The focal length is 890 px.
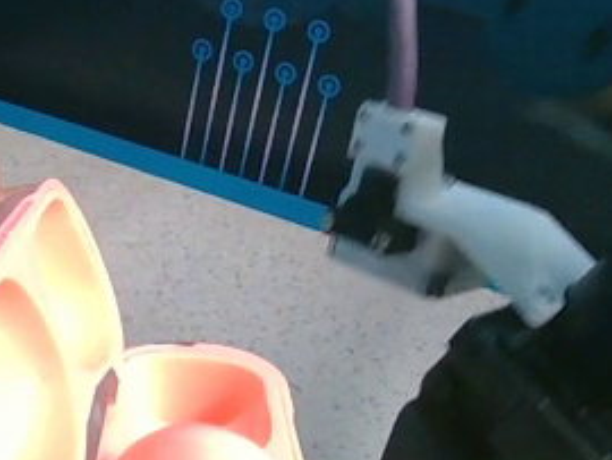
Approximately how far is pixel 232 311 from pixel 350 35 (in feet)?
0.85

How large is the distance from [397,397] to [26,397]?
449 mm

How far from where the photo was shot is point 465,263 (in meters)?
0.26

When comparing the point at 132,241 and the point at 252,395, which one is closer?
the point at 252,395

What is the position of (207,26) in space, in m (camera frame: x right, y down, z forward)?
(-0.081, -0.165, 0.719)

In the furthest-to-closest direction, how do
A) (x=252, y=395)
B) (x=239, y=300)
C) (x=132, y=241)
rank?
1. (x=132, y=241)
2. (x=239, y=300)
3. (x=252, y=395)

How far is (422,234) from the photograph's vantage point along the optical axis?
0.26 metres

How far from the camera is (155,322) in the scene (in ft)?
1.68

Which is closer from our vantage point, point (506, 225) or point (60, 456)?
point (60, 456)

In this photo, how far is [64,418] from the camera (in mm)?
72

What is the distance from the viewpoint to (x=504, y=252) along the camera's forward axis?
0.805 feet

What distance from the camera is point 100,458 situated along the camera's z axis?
0.243 feet

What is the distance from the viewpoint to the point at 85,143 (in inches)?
30.30

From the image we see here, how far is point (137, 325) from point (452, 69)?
0.32 meters

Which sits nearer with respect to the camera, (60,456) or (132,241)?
(60,456)

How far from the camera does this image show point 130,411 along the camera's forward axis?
0.09 m

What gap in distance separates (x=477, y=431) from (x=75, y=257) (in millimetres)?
166

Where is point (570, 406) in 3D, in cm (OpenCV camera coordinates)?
(6.1, 4.2, 21.7)

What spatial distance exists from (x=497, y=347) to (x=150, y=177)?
51.0 cm

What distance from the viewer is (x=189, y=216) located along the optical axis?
2.124 ft

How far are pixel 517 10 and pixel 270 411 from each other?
114 mm

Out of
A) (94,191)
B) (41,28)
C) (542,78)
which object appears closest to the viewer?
(542,78)

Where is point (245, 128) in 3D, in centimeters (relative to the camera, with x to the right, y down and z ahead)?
(-5.1, -8.4, 74.0)
